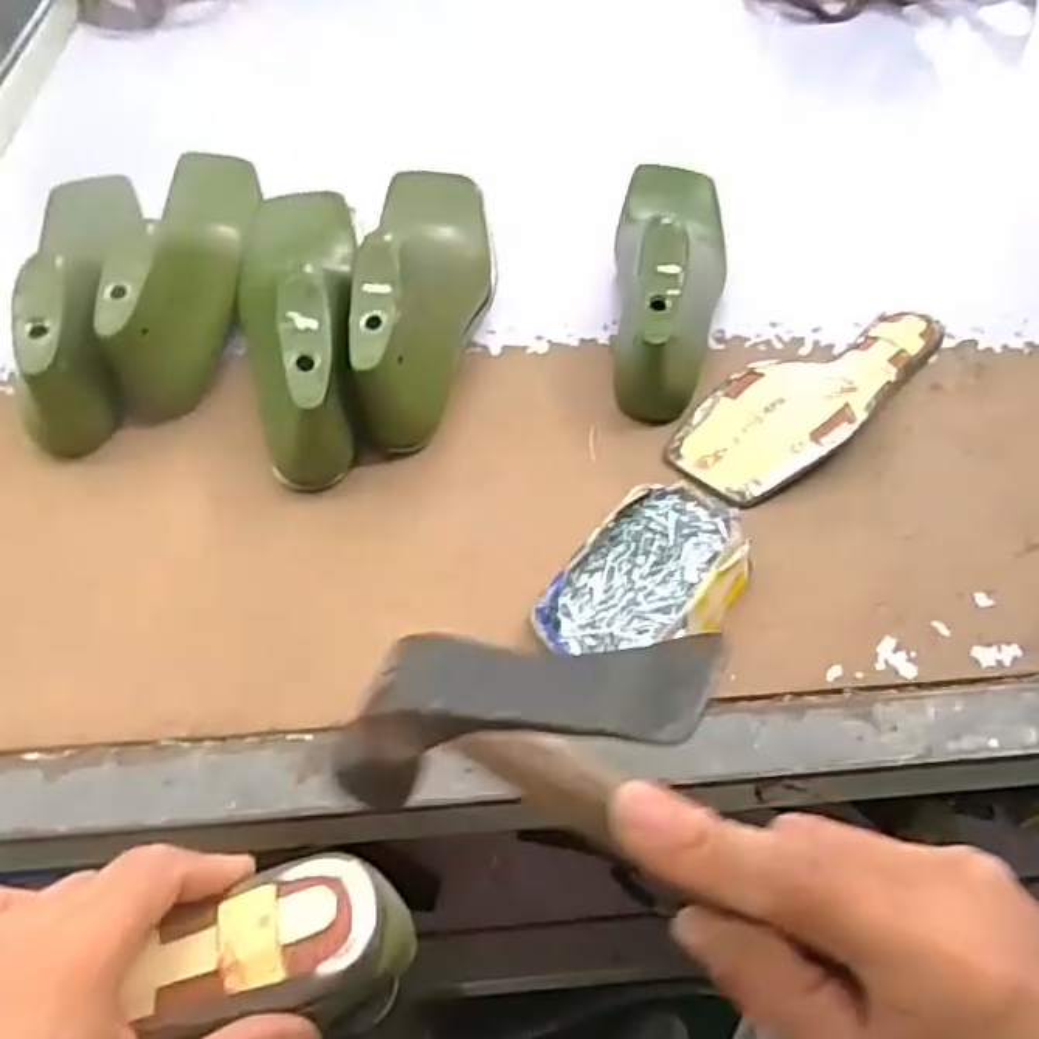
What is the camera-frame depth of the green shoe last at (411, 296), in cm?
58.4
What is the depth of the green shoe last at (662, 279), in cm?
60.0
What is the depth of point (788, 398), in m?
0.552
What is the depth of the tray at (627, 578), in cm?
46.9
